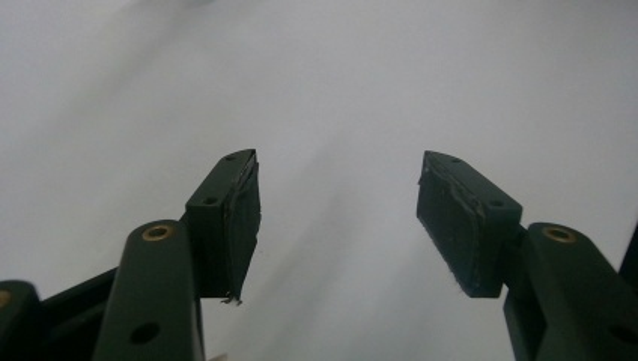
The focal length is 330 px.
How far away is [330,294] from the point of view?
156 mm

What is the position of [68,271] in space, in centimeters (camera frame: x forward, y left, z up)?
(15.2, 11.8, -4.3)

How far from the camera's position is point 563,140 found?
19.3 centimetres

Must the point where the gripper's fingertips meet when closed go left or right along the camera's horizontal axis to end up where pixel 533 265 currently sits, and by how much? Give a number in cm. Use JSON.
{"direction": "right", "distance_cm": 4.0}

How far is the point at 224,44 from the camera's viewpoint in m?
0.200

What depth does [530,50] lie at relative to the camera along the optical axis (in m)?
0.214

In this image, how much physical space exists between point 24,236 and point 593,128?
317 mm

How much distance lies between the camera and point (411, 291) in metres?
0.159

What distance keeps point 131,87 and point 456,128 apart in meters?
0.189

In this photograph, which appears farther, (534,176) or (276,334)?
(534,176)

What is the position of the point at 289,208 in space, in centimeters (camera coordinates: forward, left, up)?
(16.9, 1.5, -1.4)

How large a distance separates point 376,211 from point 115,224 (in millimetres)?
132

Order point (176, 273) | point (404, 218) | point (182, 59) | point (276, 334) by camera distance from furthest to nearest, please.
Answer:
1. point (182, 59)
2. point (404, 218)
3. point (276, 334)
4. point (176, 273)

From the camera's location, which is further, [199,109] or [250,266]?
[199,109]

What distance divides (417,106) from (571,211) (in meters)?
0.102

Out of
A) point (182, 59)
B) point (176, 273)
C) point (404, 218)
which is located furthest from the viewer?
point (182, 59)

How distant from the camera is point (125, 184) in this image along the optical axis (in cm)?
16.7

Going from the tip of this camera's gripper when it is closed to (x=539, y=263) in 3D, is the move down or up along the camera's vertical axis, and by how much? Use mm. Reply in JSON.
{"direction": "down", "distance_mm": 21}

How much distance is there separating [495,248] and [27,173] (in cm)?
21.2

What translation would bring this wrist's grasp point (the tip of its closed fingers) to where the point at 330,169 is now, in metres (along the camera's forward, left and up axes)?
(0.070, -0.001, 0.002)

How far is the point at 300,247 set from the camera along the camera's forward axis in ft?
0.533

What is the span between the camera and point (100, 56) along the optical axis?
0.628ft

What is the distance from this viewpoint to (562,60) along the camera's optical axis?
8.36 inches

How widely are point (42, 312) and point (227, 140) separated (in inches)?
5.01

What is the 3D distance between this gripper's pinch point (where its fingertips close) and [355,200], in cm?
6.8

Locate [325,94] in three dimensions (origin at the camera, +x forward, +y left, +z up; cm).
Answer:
(19.2, -0.4, 5.1)

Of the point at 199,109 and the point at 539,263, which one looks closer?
the point at 539,263
